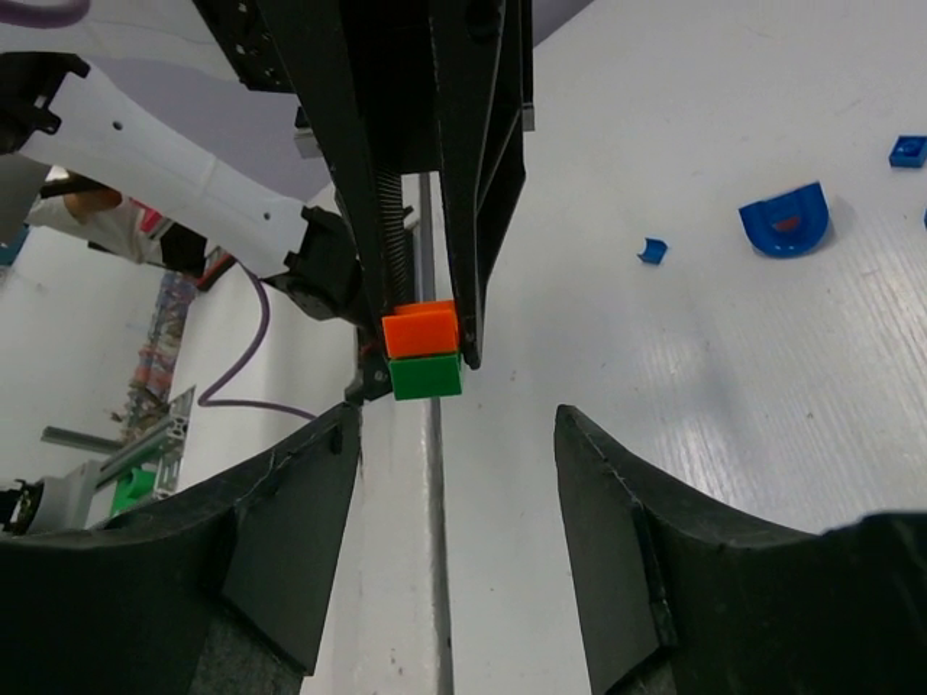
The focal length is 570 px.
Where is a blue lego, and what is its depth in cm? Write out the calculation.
Pixel: (784, 225)
Opposite edges: (779, 196), (798, 255)
Apparent size = sqrt((798 - 779)**2 + (255 - 196)**2) = 62 px
Real size ~ 3.9 cm
Depth = focal length * real size / apparent size = 570 * 3.9 / 62 = 35.9 cm
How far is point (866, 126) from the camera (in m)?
0.359
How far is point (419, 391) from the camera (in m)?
0.138
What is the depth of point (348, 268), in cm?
53.1
